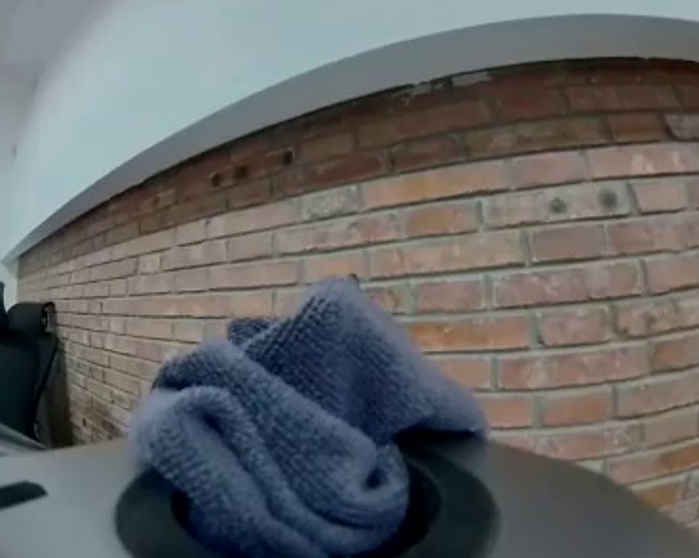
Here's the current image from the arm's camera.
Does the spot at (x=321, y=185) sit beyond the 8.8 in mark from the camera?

yep

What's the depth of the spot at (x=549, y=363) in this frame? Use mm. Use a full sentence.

The z-distance from the camera to the spot at (x=549, y=363) is 373 mm.

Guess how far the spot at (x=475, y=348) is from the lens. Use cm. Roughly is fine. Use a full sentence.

From the lens, the spot at (x=475, y=348) is about 41 cm away.

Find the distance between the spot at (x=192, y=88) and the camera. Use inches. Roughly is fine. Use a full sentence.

Looking through the camera, the spot at (x=192, y=88) is about 18 in away.

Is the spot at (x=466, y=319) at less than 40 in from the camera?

yep

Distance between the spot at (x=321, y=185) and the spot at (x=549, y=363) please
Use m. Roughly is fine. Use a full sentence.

distance from the spot at (x=321, y=185) to the spot at (x=549, y=363) is roughly 0.47 m

